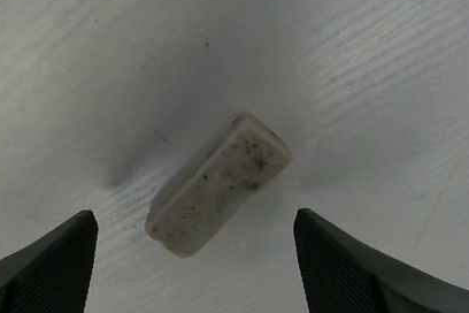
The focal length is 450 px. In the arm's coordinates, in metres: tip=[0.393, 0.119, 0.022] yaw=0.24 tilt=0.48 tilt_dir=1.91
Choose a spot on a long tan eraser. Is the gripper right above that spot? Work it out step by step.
Long tan eraser: pixel (240, 160)
Where the gripper would land: (196, 205)
Gap right in the picture ≈ 0.014 m
Gap up in the picture ≈ 0.017 m
Picture right, in the arm's axes = (cos(yaw), sin(yaw)) = (cos(0.24), sin(0.24)) = (0.971, 0.238)
Picture up, in the arm's axes = (-sin(yaw), cos(yaw)) = (-0.238, 0.971)
Move = gap right · picture right + gap up · picture up = 0.014 · (0.971, 0.238) + 0.017 · (-0.238, 0.971) = (0.010, 0.020) m
Target = tip + move = (0.393, 0.119) + (0.010, 0.020) = (0.403, 0.139) m
Distance to move = √(0.010² + 0.020²) = 0.022 m
Lined up (within 0.02 m)? 0.022 ≥ 0.02, so no
